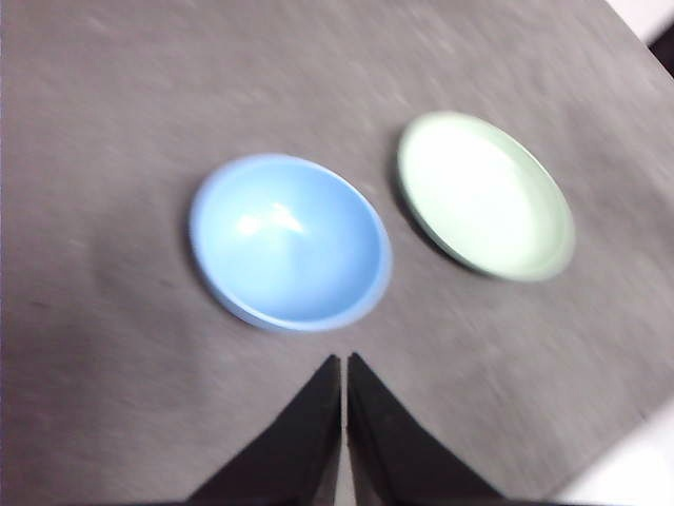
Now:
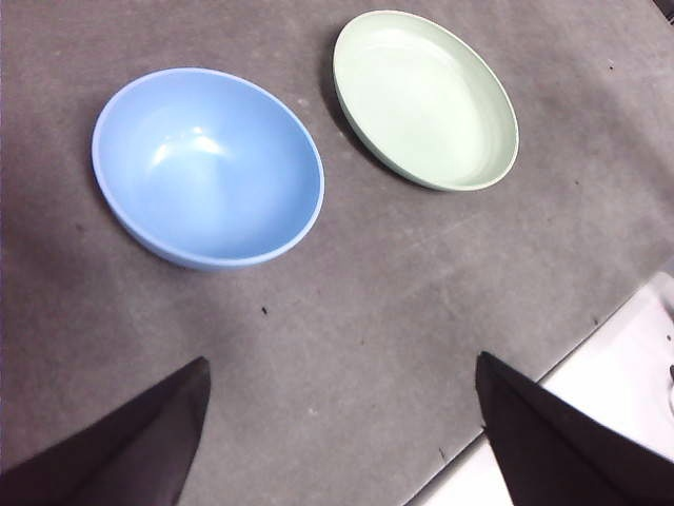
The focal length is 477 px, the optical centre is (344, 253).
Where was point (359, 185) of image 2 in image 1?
[415, 264]
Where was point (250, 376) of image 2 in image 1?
hidden
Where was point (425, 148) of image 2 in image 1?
[479, 236]
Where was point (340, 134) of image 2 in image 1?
[401, 218]
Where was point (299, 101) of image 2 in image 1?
[369, 189]
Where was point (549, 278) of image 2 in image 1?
[598, 373]
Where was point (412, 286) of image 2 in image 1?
[460, 365]
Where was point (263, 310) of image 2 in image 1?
hidden
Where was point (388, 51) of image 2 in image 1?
[448, 148]
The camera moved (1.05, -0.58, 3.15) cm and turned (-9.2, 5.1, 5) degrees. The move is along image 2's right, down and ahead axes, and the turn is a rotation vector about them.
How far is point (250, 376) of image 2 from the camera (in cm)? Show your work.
Match in image 1: hidden, so can't triangulate
Depth ≈ 30.2 cm
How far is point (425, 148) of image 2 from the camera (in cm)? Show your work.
Match in image 1: (479, 236)
Lens distortion: small
Without the rotation = (479, 236) rotated by (9.2, -5.1, -5) degrees = (431, 149)
Disparity in x = 431 − 425 = 6 px, too small to triangulate
Depth ≈ 44.8 cm
